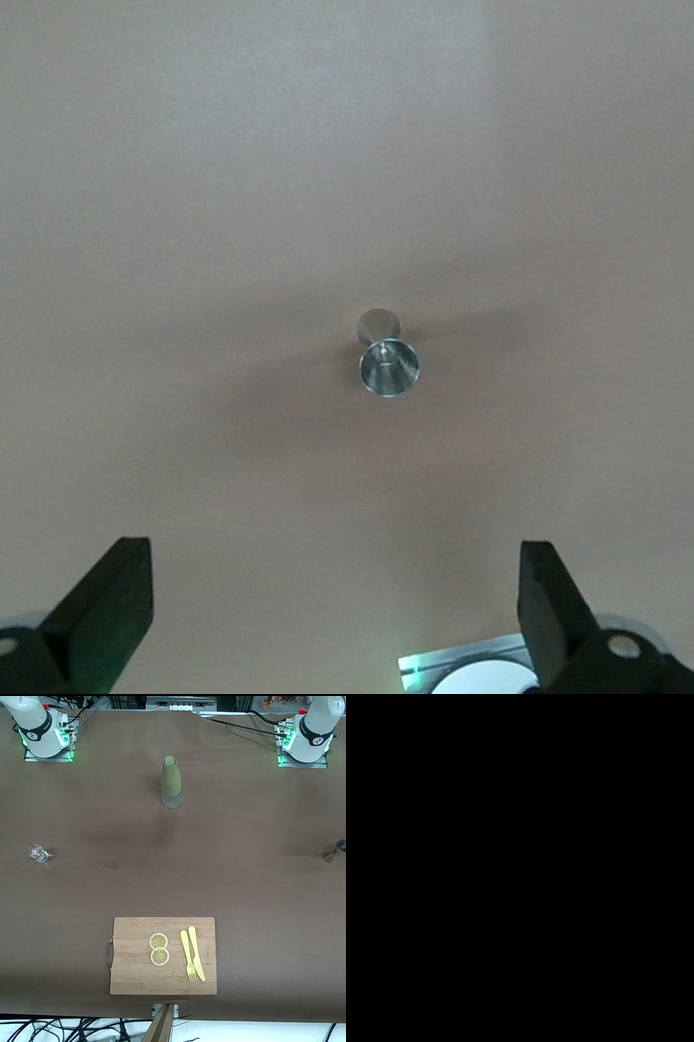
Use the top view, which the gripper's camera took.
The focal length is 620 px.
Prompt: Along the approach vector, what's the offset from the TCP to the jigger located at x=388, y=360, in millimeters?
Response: 332 millimeters

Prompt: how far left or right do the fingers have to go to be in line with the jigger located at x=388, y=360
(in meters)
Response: 0.018 meters right

